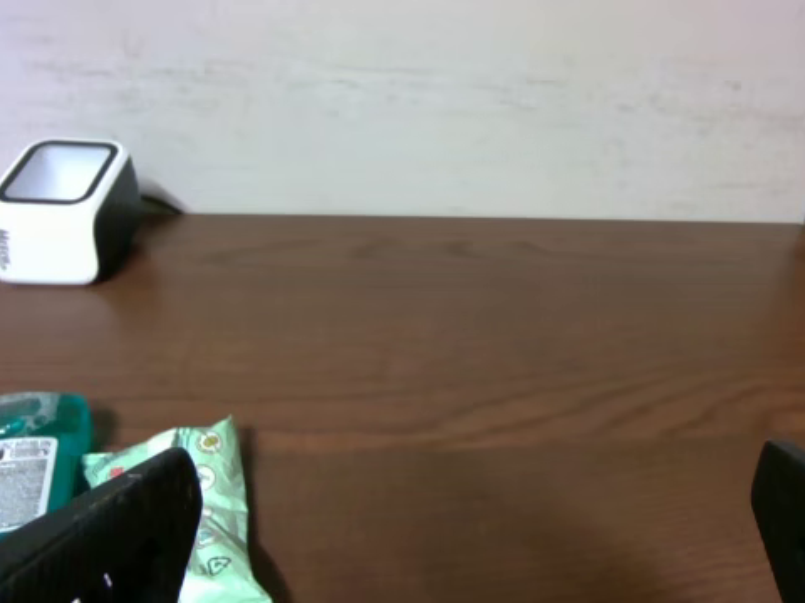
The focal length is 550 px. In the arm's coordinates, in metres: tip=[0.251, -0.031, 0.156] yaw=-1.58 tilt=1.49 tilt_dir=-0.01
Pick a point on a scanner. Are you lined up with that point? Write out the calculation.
Scanner: at (57, 213)
Where the gripper would land if it went straight down: below the image
Error right in the image ≈ -0.306 m
Error up in the image ≈ 0.315 m
Image right, in the arm's axes = (cos(yaw), sin(yaw)) = (cos(-1.58), sin(-1.58)) = (-0.009, -1.000)
Image up, in the arm's axes = (-sin(yaw), cos(yaw)) = (1.000, -0.009)
Move = error right × image right + error up × image up = -0.306 × (-0.009, -1.000) + 0.315 × (1.000, -0.009) = (0.318, 0.303) m
Goal = tip + move = (0.251, -0.031) + (0.318, 0.303) = (0.569, 0.272) m
Length of the move = √(0.318² + 0.303²) = 0.439 m
Lined up (within 0.02 m)? 0.439 ≥ 0.02, so no
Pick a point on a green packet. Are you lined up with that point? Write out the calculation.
Green packet: at (225, 520)
Where the gripper would land if it went straight down: below the image
Error right in the image ≈ -0.104 m
Error up in the image ≈ 0.100 m
Image right, in the arm's axes = (cos(yaw), sin(yaw)) = (cos(-1.58), sin(-1.58)) = (-0.009, -1.000)
Image up, in the arm's axes = (-sin(yaw), cos(yaw)) = (1.000, -0.009)
Move = error right × image right + error up × image up = -0.104 × (-0.009, -1.000) + 0.100 × (1.000, -0.009) = (0.101, 0.103) m
Goal = tip + move = (0.251, -0.031) + (0.101, 0.103) = (0.352, 0.072) m
Length of the move = √(0.101² + 0.103²) = 0.144 m
Lined up (within 0.02 m)? 0.144 ≥ 0.02, so no
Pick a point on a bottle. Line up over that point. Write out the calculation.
Bottle: at (4, 469)
Where the gripper would land if it went straight down: below the image
Error right in the image ≈ -0.201 m
Error up in the image ≈ 0.105 m
Image right, in the arm's axes = (cos(yaw), sin(yaw)) = (cos(-1.58), sin(-1.58)) = (-0.009, -1.000)
Image up, in the arm's axes = (-sin(yaw), cos(yaw)) = (1.000, -0.009)
Move = error right × image right + error up × image up = -0.201 × (-0.009, -1.000) + 0.105 × (1.000, -0.009) = (0.107, 0.200) m
Goal = tip + move = (0.251, -0.031) + (0.107, 0.200) = (0.358, 0.169) m
Length of the move = √(0.107² + 0.200²) = 0.227 m
Already lined up (within 0.02 m)? 0.227 ≥ 0.02, so no
